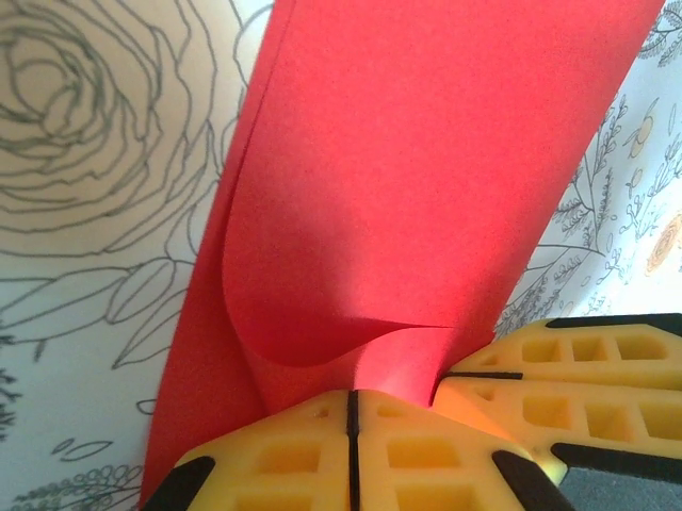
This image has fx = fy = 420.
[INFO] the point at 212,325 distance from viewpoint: 6 cm
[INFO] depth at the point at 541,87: 9 cm
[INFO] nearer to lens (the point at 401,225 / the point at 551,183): the point at 401,225
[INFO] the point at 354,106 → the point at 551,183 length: 7 cm
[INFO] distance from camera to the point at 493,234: 10 cm
